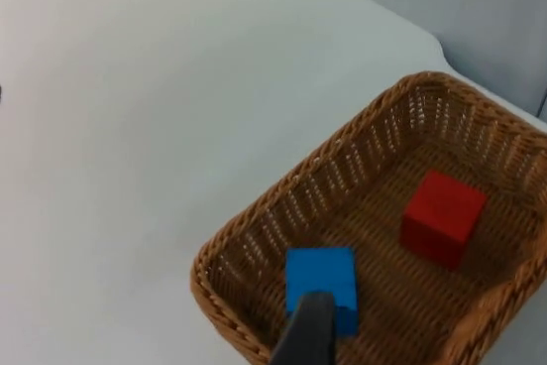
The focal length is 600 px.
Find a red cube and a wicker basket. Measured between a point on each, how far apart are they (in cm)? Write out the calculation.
Red cube: at (443, 209), depth ~ 46.3 cm
Wicker basket: at (430, 320), depth ~ 46.8 cm
Gap across the image ~ 8.7 cm
Depth gap = 46.8 - 46.3 = 0.5 cm
Total distance = sqrt(gap across the image**2 + depth gap**2) = sqrt(8.7**2 + 0.5**2) = 8.7 cm
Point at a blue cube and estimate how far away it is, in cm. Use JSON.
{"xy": [324, 269], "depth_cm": 43.8}
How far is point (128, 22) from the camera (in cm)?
69.3
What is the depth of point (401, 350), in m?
0.455
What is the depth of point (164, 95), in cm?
62.7
